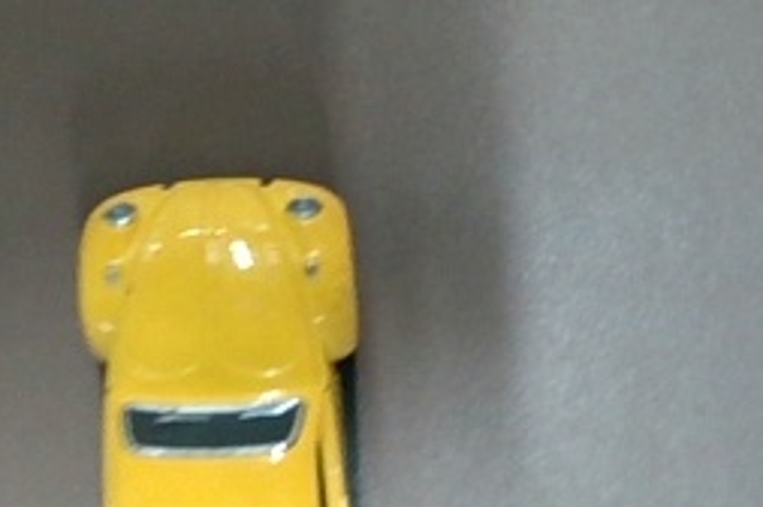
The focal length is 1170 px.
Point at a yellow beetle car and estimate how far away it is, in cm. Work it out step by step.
Position in the image: (215, 282)
Opposite edges: (103, 479), (350, 458)
Apparent span = sqrt((350 - 103)^2 + (479 - 458)^2) = 248 px
Real span: about 3.7 cm
Distance from the camera = focal length * real span / apparent span = 1170 * 3.7 / 248 = 17.5 cm
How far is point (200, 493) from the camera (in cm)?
16.8
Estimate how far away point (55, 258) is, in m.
0.211
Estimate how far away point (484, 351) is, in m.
0.206
